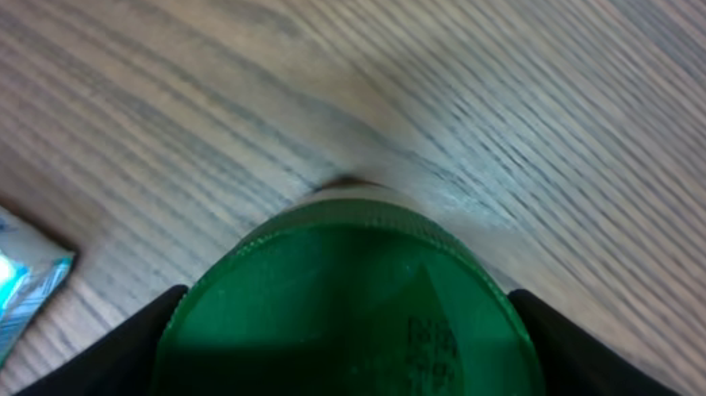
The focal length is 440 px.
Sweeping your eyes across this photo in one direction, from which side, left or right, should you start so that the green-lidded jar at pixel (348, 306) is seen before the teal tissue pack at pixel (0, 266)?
right
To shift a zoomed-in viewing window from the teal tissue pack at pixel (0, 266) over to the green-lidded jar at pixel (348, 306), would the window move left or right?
right
